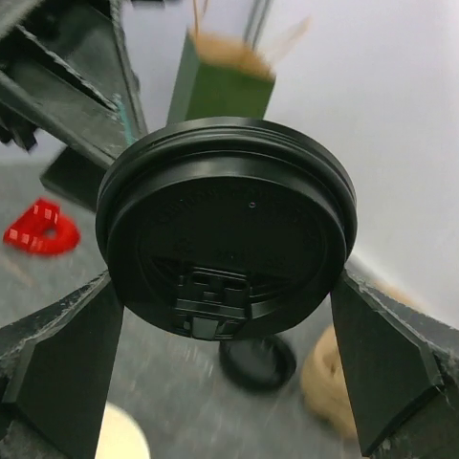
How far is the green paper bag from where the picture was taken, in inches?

21.5

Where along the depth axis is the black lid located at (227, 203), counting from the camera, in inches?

4.5

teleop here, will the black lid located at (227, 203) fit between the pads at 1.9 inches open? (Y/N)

N

